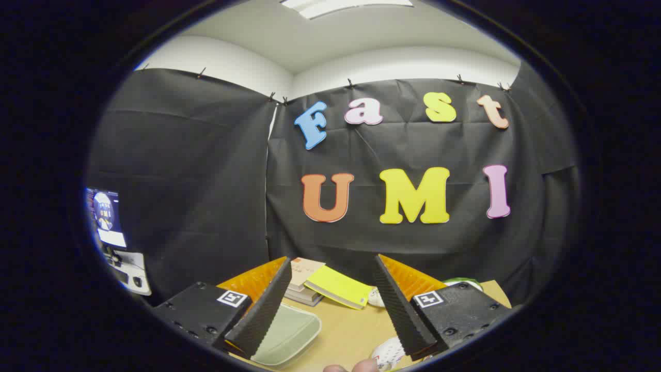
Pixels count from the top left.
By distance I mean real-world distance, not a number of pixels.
Kindly provide the distance between the point at (324, 218) and the point at (428, 231).
Answer:
Straight line: 21.3 inches.
How do the point at (310, 211) and the point at (371, 183) compare, which is closer to the camera?
Answer:
The nearer one is the point at (371, 183).
Estimate the distance between the camera and the point at (324, 218).
Answer:
The depth is 35.1 inches.
What's the camera's distance to the point at (324, 213)?
Answer:
Roughly 35.2 inches.
Find the distance between the point at (428, 231) and the camera.
Answer:
The camera is 25.7 inches from the point at (428, 231).
